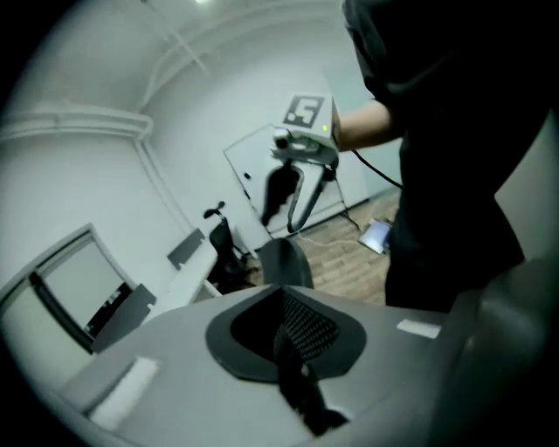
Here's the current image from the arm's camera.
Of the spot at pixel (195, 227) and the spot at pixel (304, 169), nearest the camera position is the spot at pixel (304, 169).
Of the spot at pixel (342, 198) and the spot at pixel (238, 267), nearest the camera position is the spot at pixel (238, 267).
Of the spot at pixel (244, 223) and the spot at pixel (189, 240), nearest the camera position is the spot at pixel (189, 240).
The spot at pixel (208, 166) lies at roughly 1.8 m from the camera.
